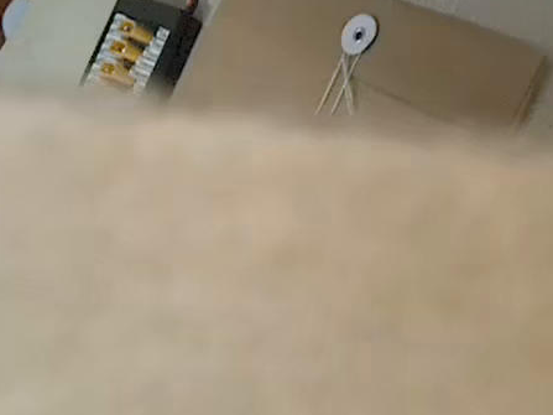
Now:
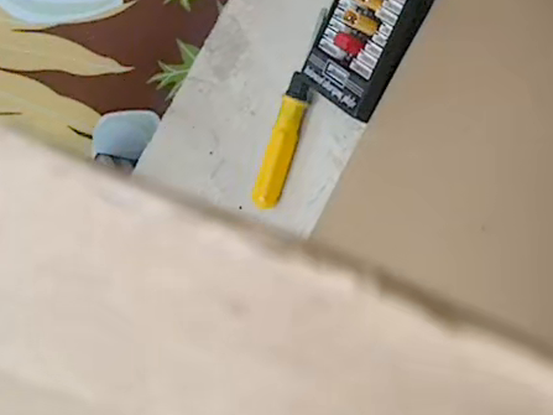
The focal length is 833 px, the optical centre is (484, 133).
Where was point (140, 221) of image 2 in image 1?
moved
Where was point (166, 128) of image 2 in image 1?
out of view
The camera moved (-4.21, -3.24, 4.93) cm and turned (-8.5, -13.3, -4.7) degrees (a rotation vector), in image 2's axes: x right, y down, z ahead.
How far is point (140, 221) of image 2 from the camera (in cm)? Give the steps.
Match in image 1: it moved, so can't triangulate
Estimated depth ~ 5.9 cm
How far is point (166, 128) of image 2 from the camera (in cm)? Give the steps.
Match in image 1: out of view, so can't triangulate
Estimated depth ~ 66.7 cm
